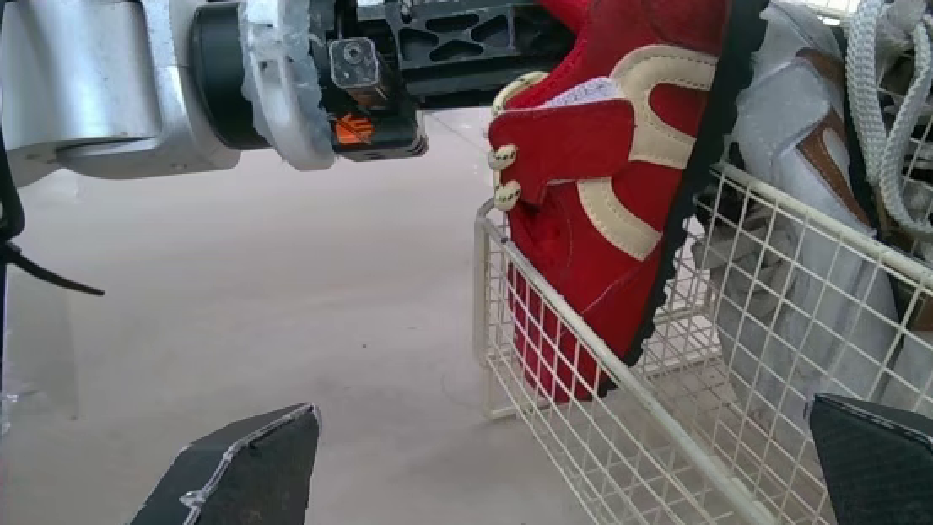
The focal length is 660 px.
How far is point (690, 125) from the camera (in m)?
0.193
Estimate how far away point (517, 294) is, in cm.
23.9
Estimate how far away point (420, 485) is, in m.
0.299
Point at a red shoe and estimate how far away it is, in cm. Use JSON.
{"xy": [609, 140], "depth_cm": 19.0}
